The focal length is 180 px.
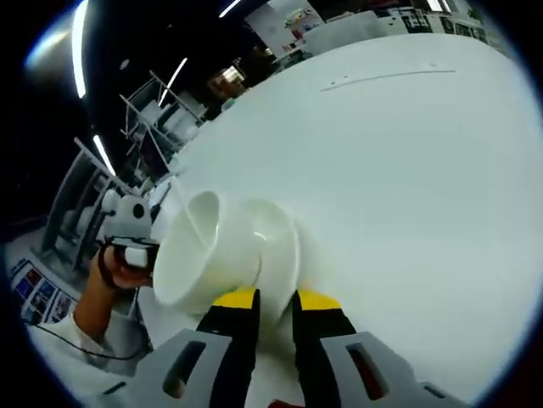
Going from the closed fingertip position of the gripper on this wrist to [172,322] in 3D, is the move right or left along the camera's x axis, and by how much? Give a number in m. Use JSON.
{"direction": "left", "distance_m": 0.159}

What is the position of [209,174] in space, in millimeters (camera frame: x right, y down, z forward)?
(-151, -71, 391)

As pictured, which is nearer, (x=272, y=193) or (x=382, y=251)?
(x=382, y=251)

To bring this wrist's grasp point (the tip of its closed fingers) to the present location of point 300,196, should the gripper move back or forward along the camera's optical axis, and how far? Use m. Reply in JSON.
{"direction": "forward", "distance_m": 0.052}

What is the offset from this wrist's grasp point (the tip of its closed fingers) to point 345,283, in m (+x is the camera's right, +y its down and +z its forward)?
(0.036, -0.002, -0.021)

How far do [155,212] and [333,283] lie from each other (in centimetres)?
64.2

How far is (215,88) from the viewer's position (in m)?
4.22

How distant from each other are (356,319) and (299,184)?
142 mm

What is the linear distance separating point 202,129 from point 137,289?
1126mm

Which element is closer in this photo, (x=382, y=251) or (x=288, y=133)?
(x=382, y=251)

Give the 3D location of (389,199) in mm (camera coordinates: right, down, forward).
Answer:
(89, -5, 119)

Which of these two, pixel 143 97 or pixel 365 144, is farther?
pixel 143 97

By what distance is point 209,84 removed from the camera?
13.473 feet

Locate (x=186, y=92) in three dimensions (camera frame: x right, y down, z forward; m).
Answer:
(-2.664, -3.369, 4.077)

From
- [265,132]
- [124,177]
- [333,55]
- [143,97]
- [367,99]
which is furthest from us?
[124,177]

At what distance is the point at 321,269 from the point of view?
0.12 m

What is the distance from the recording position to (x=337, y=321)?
6.7 centimetres

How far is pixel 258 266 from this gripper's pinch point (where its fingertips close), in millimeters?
28

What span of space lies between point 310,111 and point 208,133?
0.70 m

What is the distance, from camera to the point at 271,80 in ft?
2.56

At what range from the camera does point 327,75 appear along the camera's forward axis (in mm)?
364

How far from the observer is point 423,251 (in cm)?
8.4

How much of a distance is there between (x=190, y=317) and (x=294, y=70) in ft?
2.90

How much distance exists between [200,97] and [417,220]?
5.76 metres

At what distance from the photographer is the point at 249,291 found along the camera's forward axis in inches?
3.91

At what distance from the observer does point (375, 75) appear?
0.774ft

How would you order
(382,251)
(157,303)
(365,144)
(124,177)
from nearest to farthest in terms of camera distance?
(382,251) < (365,144) < (157,303) < (124,177)
